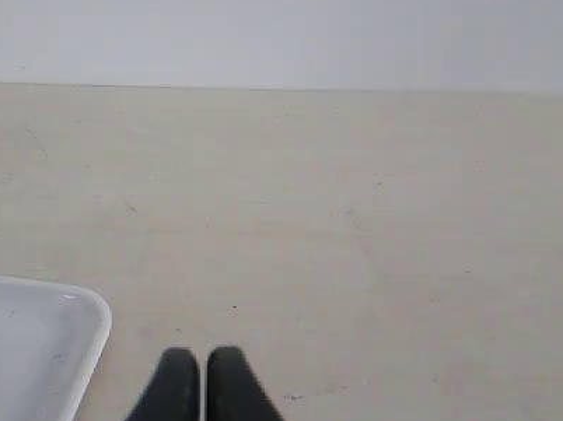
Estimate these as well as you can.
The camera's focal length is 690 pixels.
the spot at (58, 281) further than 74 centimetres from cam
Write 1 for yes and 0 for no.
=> 0
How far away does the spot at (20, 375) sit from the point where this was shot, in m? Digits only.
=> 0.338
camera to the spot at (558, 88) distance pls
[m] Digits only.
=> 0.704
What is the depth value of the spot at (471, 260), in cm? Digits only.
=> 45.8
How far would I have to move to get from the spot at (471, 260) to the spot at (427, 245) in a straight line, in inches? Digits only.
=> 1.1
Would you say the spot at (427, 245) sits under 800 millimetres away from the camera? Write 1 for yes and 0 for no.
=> 1
